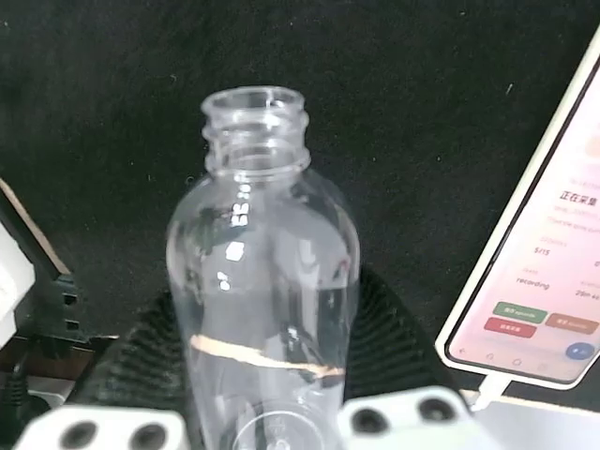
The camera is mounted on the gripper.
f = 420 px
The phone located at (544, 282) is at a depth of 7.4 inches.
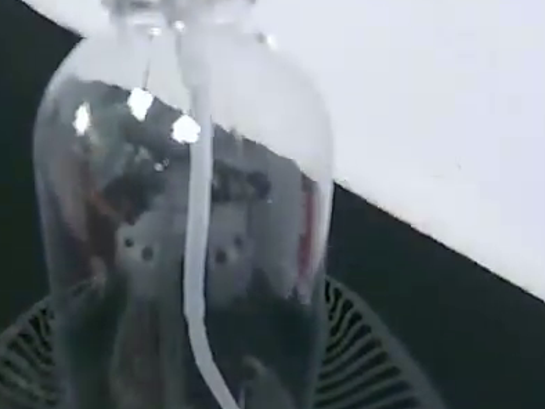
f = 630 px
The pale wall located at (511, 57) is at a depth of 10.7 inches.
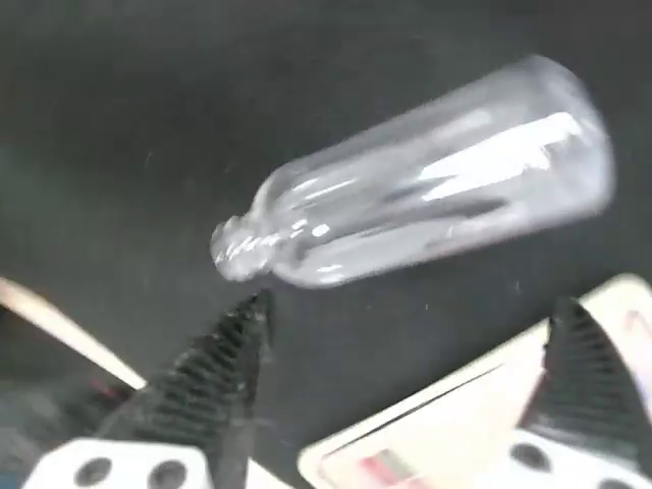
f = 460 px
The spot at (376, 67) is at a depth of 5.8 inches.
